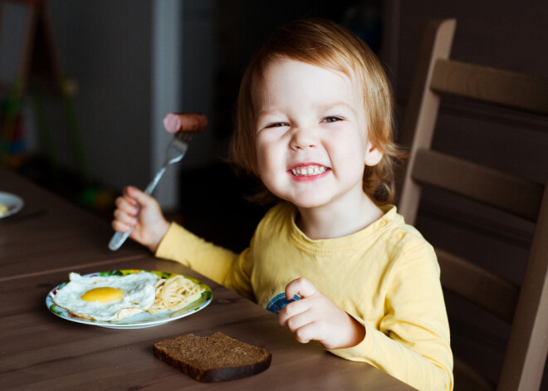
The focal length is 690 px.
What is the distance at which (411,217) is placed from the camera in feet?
4.51

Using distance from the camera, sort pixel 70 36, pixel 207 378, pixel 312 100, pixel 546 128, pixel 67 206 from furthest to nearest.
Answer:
pixel 70 36 > pixel 546 128 > pixel 67 206 > pixel 312 100 > pixel 207 378

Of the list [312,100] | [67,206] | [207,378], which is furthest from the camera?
[67,206]

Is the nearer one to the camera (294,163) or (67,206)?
(294,163)

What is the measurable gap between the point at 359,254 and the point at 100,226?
530mm

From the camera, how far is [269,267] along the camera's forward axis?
45.3 inches

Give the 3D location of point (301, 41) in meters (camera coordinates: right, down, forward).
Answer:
(0.04, -0.23, 1.00)

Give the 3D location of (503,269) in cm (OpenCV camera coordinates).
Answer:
(65, 21, 194)

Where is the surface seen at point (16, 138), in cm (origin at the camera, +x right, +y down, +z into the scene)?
(-174, -39, 464)

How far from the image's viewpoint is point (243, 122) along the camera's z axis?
119 centimetres

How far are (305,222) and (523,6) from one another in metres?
1.09

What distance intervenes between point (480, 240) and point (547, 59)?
1.78 feet

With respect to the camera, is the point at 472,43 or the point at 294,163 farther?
the point at 472,43

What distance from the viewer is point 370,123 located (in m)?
1.07

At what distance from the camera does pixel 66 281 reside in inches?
39.9

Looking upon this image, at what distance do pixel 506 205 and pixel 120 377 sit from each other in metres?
0.71

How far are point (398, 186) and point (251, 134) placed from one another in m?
0.37

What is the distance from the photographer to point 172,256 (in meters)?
1.21

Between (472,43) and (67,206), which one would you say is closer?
(67,206)

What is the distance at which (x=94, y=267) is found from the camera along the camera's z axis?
1.09m

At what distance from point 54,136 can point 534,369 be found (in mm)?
4283

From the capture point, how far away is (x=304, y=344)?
0.81m

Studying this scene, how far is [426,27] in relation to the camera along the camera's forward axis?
51.8 inches
